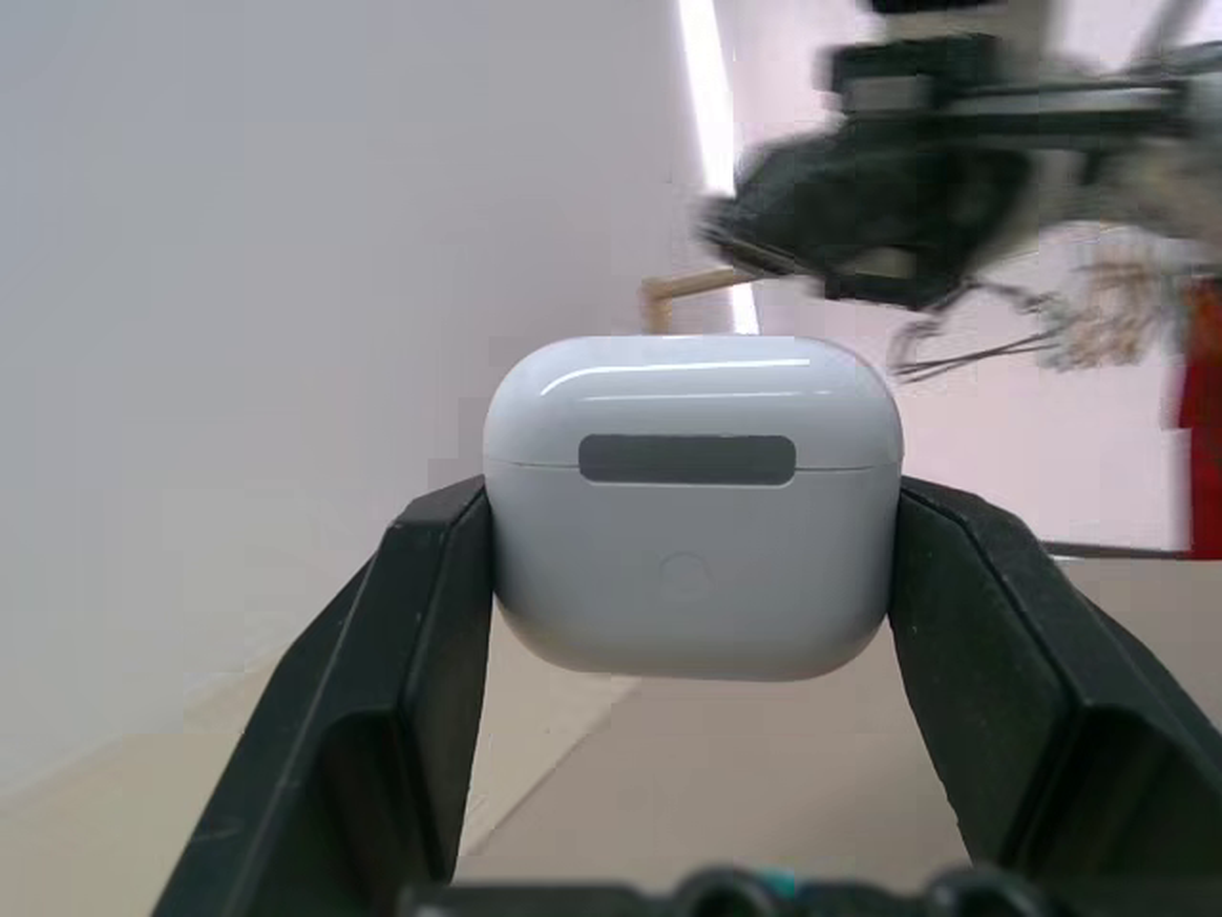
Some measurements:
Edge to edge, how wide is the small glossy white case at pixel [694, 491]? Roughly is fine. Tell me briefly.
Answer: Around 47 mm across.
